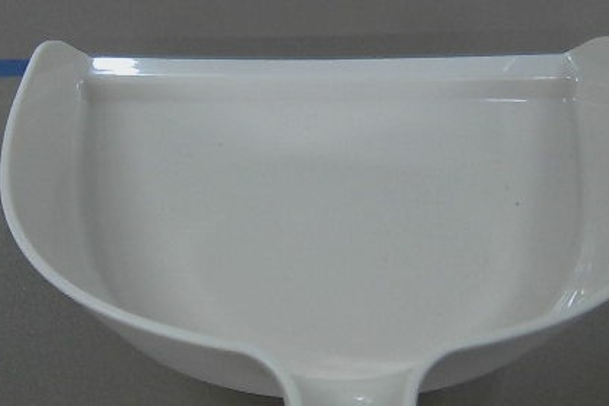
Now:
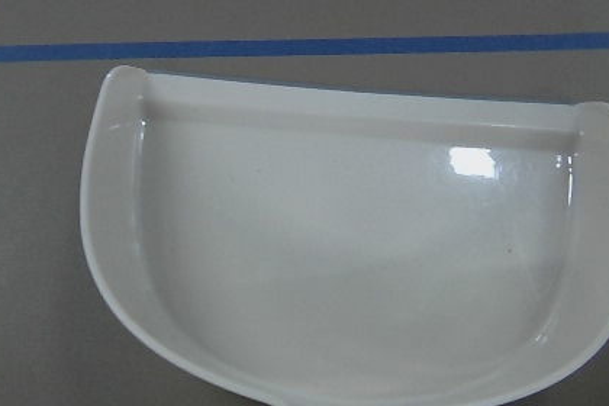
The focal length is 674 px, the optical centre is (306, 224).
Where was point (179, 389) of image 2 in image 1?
out of view
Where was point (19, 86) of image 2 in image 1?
out of view
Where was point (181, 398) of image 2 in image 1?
out of view
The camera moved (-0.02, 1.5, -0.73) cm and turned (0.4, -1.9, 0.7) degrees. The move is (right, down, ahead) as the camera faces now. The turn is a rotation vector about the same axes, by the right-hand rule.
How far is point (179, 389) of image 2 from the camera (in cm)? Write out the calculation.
In image 1: out of view, so can't triangulate
Depth by eye ≈ 28.4 cm
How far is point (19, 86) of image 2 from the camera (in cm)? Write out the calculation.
In image 1: out of view, so can't triangulate
Depth by eye ≈ 34.0 cm
